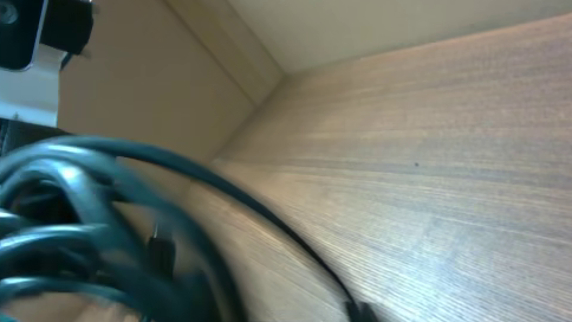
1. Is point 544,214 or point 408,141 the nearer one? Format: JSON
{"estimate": "point 544,214"}
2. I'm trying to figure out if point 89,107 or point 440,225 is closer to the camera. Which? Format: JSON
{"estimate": "point 440,225"}
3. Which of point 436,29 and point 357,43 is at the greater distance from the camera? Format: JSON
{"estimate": "point 357,43"}
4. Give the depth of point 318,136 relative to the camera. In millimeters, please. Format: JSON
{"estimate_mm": 606}
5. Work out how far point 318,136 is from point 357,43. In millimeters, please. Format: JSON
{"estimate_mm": 206}
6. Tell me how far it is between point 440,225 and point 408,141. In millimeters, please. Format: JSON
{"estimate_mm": 138}
